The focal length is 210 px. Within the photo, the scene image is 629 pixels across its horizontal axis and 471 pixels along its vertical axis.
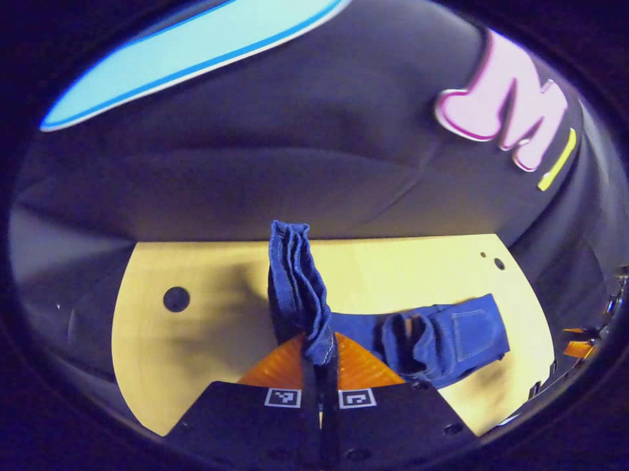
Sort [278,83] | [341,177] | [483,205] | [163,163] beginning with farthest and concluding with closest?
[483,205]
[341,177]
[163,163]
[278,83]

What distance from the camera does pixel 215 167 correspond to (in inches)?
6.80

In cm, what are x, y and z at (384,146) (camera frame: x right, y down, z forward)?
(6.6, -9.7, 17.7)

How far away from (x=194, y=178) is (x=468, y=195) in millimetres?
383

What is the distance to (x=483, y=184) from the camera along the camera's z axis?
0.812ft

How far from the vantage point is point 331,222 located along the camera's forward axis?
0.964 ft

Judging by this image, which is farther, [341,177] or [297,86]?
[341,177]

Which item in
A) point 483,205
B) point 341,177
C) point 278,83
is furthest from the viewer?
point 483,205

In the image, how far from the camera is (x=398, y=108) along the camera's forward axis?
137mm

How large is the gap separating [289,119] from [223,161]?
0.245 feet

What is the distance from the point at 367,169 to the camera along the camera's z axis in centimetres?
20.5

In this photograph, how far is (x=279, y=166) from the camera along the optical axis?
0.611 ft

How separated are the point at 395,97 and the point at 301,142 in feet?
0.308

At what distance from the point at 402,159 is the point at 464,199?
0.599ft

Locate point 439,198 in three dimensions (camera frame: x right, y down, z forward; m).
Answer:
(0.190, -0.065, 0.273)

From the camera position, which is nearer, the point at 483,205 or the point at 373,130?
the point at 373,130

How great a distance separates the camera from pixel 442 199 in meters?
0.276

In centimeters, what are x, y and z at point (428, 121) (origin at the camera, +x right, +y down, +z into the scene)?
(10.6, -12.3, 14.8)

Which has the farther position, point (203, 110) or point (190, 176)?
point (190, 176)

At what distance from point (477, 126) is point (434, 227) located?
0.828ft

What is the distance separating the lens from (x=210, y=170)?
6.91 inches

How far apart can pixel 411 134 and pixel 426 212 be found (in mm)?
177

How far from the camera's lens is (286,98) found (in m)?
0.123
